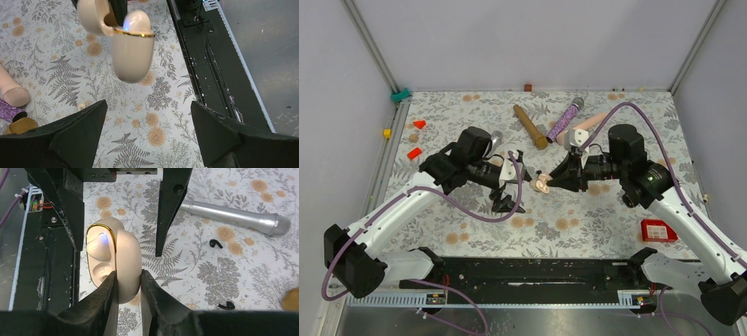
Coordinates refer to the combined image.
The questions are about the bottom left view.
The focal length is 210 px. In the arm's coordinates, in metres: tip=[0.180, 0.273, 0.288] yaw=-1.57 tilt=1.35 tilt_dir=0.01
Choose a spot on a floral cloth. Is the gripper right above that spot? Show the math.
Floral cloth: pixel (261, 276)
Going straight down, the gripper lands at: (129, 275)
Offset right in the image ≈ 0.261 m
Offset up in the image ≈ 0.095 m
Image right, in the arm's axes = (cos(yaw), sin(yaw)) = (cos(-1.57), sin(-1.57)) = (0.001, -1.000)
Image up, in the arm's axes = (-sin(yaw), cos(yaw)) = (1.000, 0.001)
Move = offset right × image right + offset up × image up = 0.261 × (0.001, -1.000) + 0.095 × (1.000, 0.001) = (0.095, -0.261) m
New position = tip + move = (0.180, 0.273) + (0.095, -0.261) = (0.275, 0.012) m
Distance to move = √(0.095² + (-0.261)²) = 0.278 m
Lined up (within 0.02 m)? 0.278 ≥ 0.02, so no
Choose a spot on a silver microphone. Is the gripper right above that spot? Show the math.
Silver microphone: pixel (232, 217)
Going straight down, the gripper lands at: (129, 275)
Offset right in the image ≈ 0.216 m
Offset up in the image ≈ 0.223 m
Image right, in the arm's axes = (cos(yaw), sin(yaw)) = (cos(-1.57), sin(-1.57)) = (0.001, -1.000)
Image up, in the arm's axes = (-sin(yaw), cos(yaw)) = (1.000, 0.001)
Move = offset right × image right + offset up × image up = 0.216 × (0.001, -1.000) + 0.223 × (1.000, 0.001) = (0.223, -0.216) m
New position = tip + move = (0.180, 0.273) + (0.223, -0.216) = (0.403, 0.057) m
Distance to move = √(0.223² + (-0.216)²) = 0.310 m
Lined up (within 0.02 m)? 0.310 ≥ 0.02, so no
